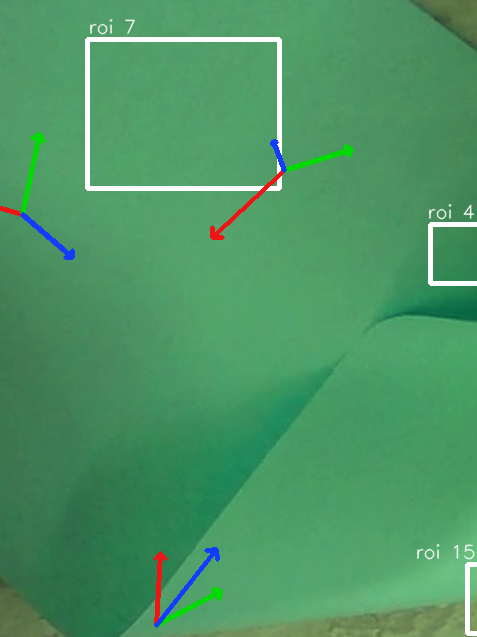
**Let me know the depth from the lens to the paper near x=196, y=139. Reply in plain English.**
I'd say 8.5 centimetres.

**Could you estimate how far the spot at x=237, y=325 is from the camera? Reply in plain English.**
Around 9.7 centimetres.

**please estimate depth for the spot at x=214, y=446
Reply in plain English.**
About 10.7 centimetres from the camera.

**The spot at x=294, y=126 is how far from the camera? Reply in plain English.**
I'd estimate 8.4 centimetres.

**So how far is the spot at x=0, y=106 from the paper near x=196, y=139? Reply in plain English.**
Somewhere around 2.1 centimetres.

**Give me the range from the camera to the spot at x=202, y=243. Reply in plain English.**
It's about 9.1 centimetres away.

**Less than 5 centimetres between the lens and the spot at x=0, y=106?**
no

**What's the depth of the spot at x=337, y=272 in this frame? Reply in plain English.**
Approximately 9.2 centimetres.

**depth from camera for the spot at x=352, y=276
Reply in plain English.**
Roughly 9.2 centimetres from the viewpoint.

